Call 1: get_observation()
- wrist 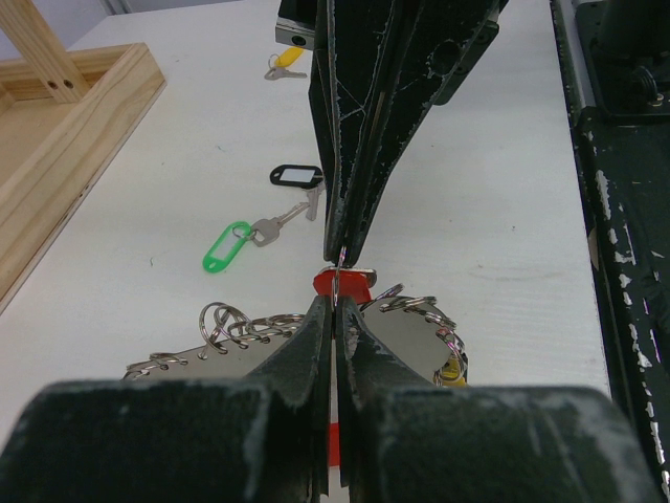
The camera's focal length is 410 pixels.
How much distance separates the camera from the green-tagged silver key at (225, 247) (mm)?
Approximately 308 millimeters.
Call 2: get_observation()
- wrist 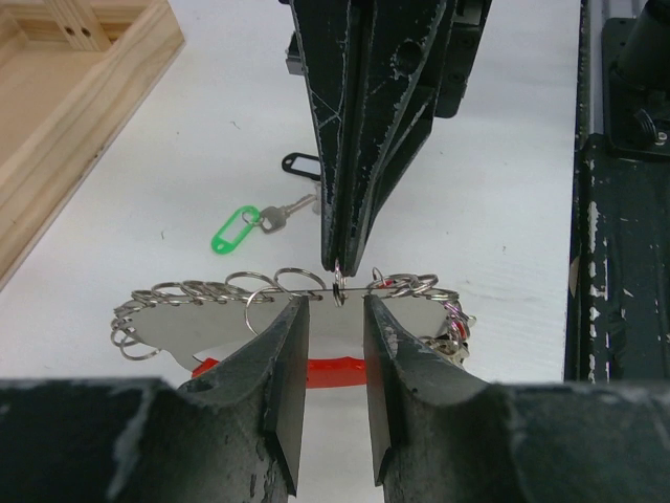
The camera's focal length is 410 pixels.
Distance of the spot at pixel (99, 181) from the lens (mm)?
Approximately 376 millimeters.
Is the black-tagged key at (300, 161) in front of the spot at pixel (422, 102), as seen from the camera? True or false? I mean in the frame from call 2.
False.
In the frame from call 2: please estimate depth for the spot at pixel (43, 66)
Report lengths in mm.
Approximately 489 millimeters.
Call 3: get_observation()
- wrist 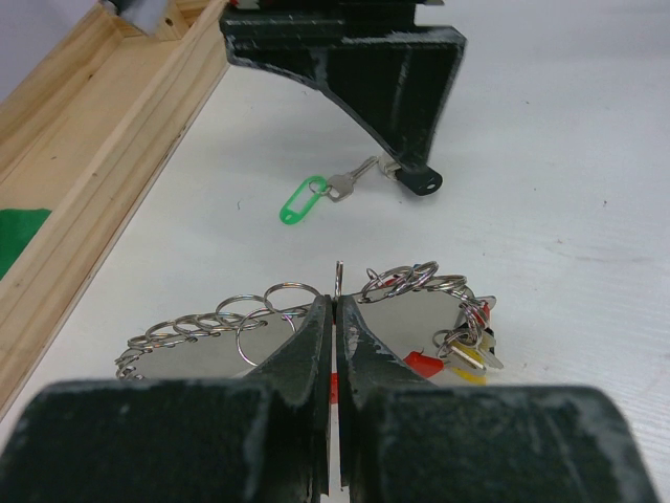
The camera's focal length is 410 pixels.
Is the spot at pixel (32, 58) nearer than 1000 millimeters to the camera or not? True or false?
True.
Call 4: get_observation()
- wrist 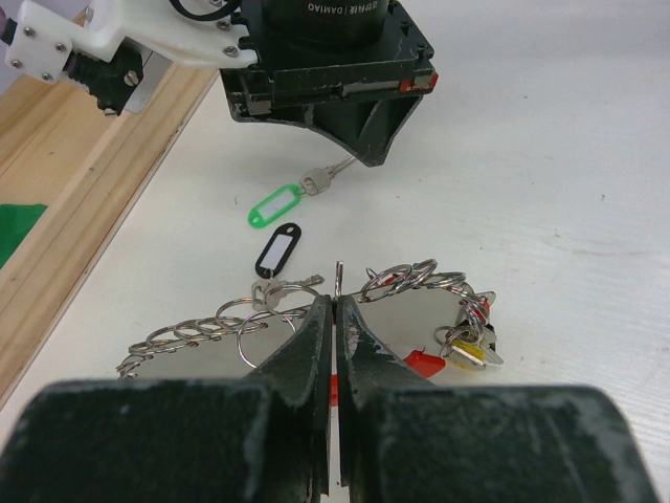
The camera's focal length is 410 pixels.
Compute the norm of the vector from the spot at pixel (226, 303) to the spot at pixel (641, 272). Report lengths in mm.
Approximately 255 millimeters.
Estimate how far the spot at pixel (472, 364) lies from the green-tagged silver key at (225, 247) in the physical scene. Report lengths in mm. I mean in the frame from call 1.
Approximately 192 millimeters.
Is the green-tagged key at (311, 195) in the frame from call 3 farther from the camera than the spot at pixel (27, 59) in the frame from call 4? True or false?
True.
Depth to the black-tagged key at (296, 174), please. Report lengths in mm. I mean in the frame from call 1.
Approximately 342 millimeters.
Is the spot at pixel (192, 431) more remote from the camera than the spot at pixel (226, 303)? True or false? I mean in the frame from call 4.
False.
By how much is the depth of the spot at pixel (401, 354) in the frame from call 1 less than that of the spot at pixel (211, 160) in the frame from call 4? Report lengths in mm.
218 millimeters.
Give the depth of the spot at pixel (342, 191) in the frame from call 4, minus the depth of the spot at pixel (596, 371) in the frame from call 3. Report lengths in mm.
106 millimeters.
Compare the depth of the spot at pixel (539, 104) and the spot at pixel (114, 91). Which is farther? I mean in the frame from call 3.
The spot at pixel (114, 91).
